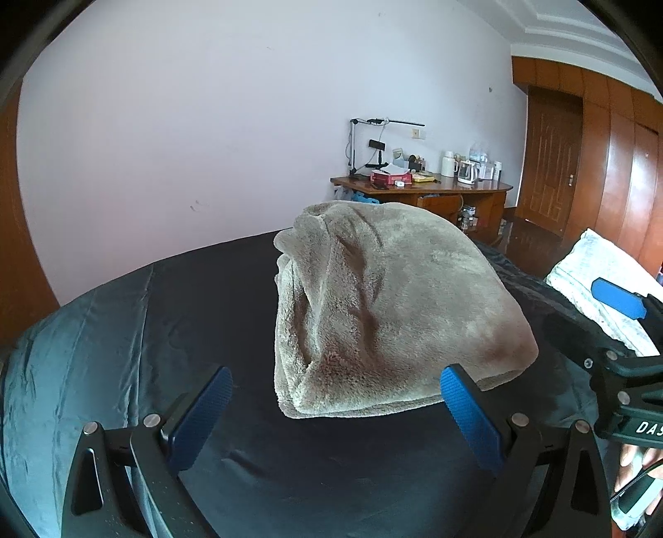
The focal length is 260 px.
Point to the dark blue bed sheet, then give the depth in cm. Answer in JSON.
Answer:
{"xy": [206, 315], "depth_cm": 33.3}

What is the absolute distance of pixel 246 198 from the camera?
1.517 m

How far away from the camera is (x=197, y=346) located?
0.284 meters

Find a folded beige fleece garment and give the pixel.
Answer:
(385, 305)

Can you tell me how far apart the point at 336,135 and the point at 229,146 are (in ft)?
2.323

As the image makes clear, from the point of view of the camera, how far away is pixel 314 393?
0.155 meters

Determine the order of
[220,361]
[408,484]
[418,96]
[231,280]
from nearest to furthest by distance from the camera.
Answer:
1. [408,484]
2. [220,361]
3. [231,280]
4. [418,96]

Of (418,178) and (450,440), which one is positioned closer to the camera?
(450,440)

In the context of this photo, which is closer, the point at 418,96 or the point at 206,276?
the point at 206,276

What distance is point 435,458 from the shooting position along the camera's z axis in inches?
6.70

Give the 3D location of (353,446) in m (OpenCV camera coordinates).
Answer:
(0.015, 0.134, 0.187)

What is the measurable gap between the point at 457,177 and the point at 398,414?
7.467 feet

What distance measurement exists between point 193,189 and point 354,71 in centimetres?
133.3

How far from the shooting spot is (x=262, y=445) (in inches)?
7.37

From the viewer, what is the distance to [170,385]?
231mm

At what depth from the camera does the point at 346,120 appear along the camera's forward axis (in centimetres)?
147.0

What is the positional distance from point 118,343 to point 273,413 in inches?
10.71

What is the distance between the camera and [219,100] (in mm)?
1110

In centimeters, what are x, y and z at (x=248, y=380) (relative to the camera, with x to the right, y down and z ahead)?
(-9.2, 9.7, 24.7)
